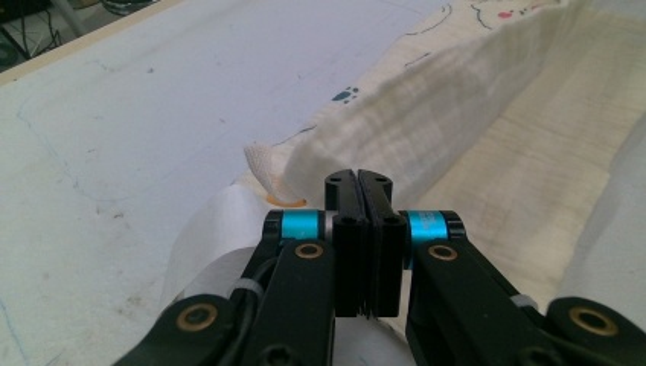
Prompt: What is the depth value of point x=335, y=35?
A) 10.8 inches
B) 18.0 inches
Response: A

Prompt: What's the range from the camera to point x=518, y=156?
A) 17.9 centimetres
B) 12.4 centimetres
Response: A

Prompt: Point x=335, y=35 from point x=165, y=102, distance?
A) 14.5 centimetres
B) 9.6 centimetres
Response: A

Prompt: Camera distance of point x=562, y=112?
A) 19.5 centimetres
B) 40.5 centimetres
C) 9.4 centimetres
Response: A

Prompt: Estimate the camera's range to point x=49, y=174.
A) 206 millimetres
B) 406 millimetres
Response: A

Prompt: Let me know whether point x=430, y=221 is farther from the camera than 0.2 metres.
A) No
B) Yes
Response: A

